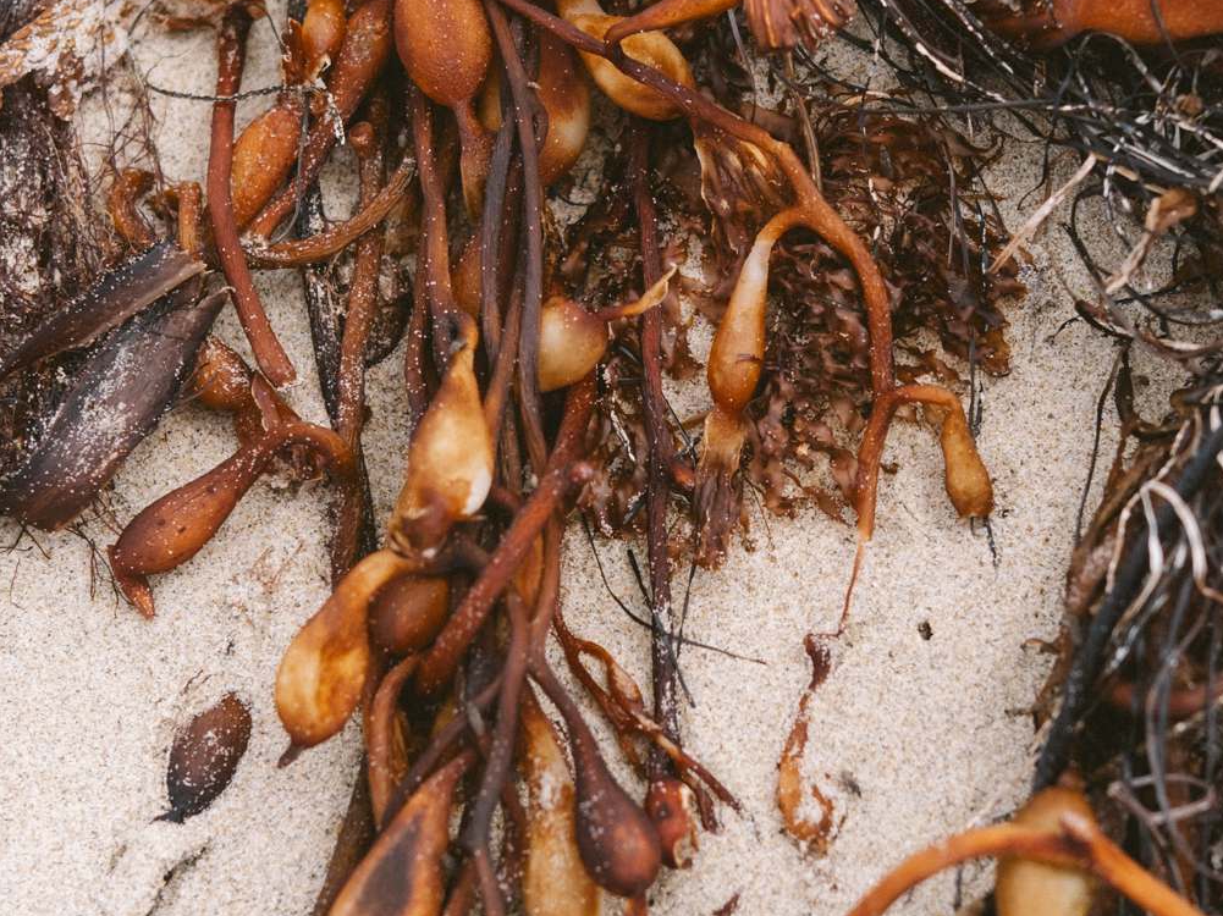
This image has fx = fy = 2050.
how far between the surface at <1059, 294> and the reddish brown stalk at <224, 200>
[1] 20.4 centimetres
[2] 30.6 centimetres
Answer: [1]
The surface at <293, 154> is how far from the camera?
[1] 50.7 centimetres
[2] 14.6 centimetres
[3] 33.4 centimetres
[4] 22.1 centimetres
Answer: [1]
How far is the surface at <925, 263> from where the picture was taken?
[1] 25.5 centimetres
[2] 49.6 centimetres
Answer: [2]
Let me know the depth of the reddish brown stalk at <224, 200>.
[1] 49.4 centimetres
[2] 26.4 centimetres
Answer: [1]
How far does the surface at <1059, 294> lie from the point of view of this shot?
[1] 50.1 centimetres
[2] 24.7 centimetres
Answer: [1]
